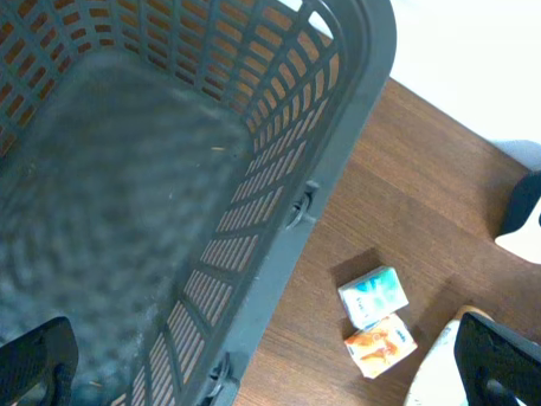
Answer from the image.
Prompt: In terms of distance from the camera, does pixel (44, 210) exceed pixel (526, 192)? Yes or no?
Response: No

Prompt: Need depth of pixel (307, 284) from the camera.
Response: Depth: 19.5 inches.

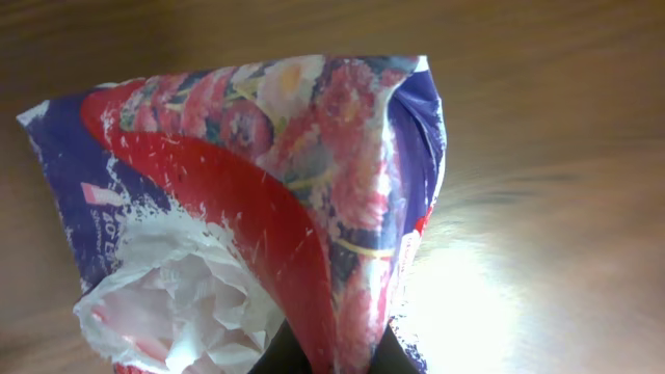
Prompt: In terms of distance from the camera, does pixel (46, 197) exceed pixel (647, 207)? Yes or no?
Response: No

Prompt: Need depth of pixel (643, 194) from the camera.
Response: Depth: 10.3 inches.

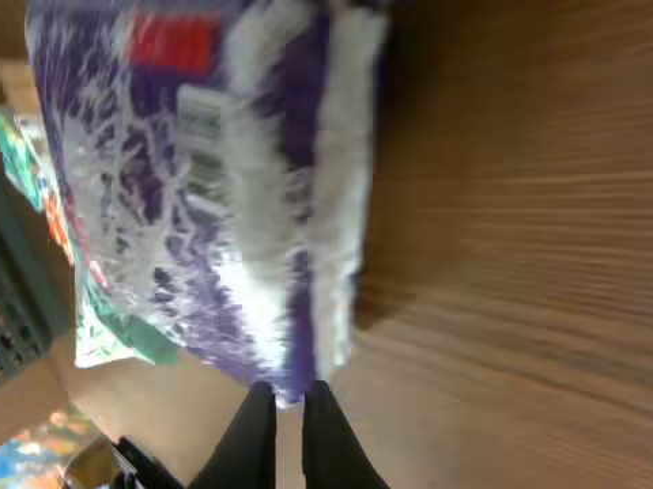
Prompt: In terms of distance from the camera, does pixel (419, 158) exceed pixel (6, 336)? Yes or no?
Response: No

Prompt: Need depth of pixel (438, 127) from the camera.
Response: Depth: 5.1 inches.

